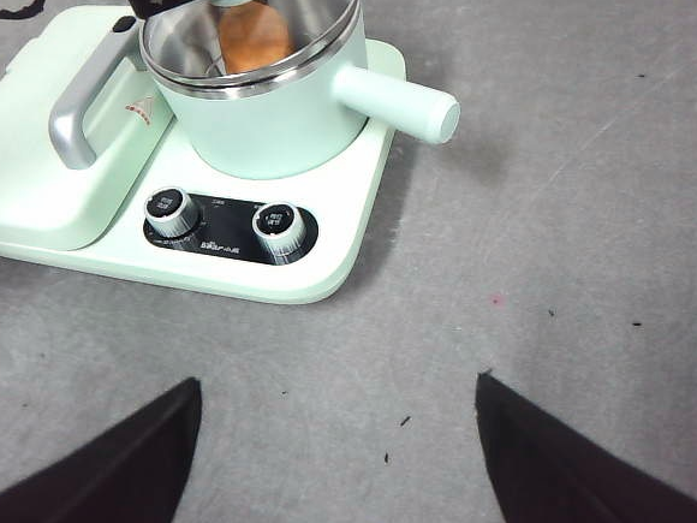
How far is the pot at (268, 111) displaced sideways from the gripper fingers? left: 4.5 centimeters
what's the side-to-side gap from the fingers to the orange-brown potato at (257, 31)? left: 5.4 centimeters
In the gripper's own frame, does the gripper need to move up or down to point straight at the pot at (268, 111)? up
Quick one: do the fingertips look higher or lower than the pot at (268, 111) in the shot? lower
